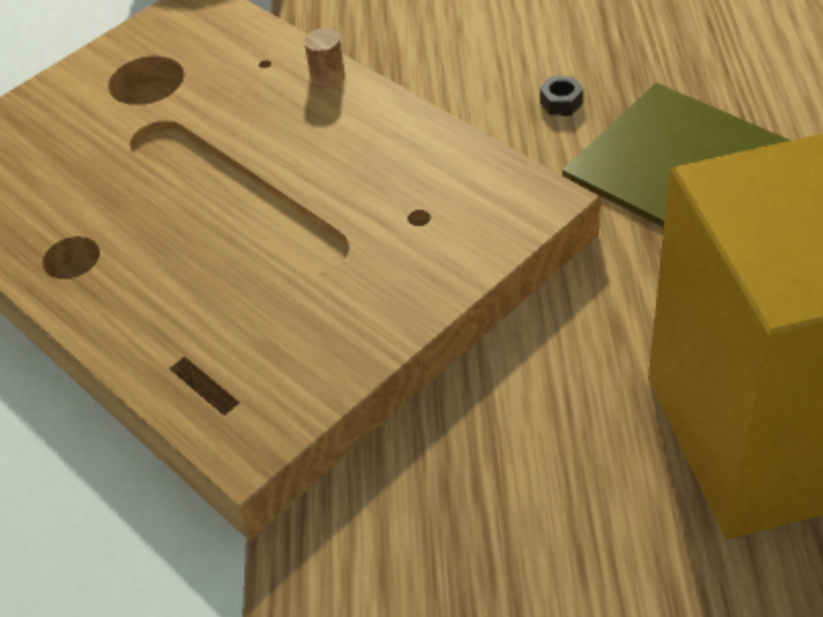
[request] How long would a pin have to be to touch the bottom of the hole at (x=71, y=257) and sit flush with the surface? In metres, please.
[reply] roughly 0.010 meters
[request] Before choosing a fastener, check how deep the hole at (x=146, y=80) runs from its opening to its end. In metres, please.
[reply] roughly 0.013 meters
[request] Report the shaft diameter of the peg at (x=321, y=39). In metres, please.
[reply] roughly 0.012 meters
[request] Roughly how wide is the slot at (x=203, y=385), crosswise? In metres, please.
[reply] roughly 0.006 meters
